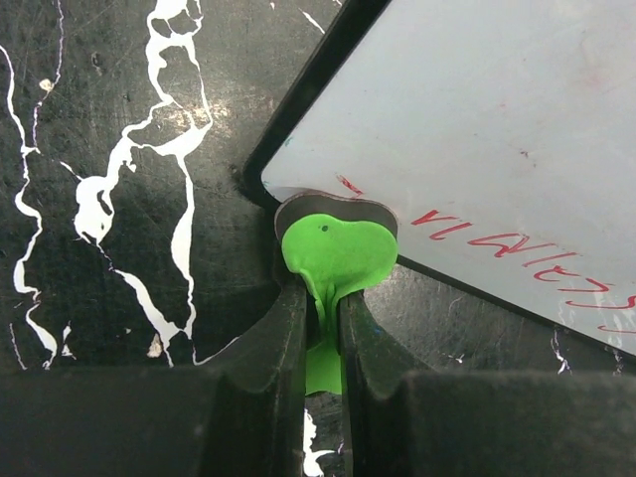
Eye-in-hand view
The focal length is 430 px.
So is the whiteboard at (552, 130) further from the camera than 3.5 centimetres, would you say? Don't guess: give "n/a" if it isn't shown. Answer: Yep.
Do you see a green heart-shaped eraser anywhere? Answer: Yep.
